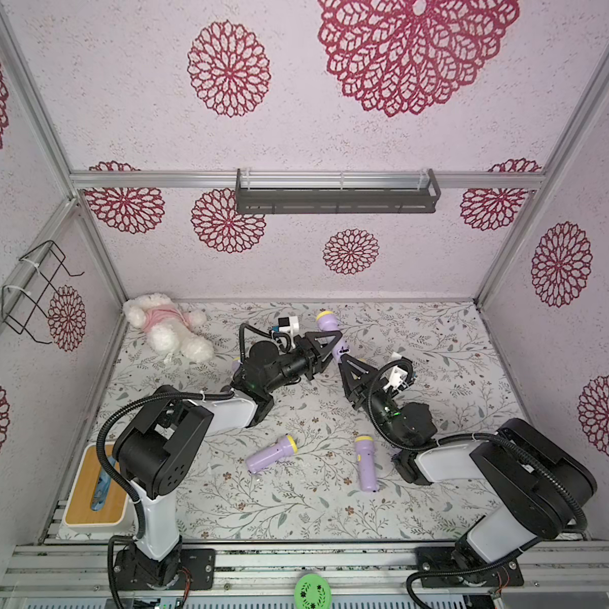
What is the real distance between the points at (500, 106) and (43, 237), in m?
1.06
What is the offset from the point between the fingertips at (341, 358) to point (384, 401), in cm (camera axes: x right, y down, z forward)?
7.6, 8.2, -6.0
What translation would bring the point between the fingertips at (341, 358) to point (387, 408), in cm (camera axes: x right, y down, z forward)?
8.1, 9.4, -6.5
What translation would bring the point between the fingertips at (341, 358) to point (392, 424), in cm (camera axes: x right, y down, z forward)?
8.0, 11.7, -10.1
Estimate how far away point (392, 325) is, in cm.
117.4
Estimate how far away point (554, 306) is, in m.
0.95
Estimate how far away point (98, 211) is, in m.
1.02
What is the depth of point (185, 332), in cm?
106.5
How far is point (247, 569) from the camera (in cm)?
76.5
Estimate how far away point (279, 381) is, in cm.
76.9
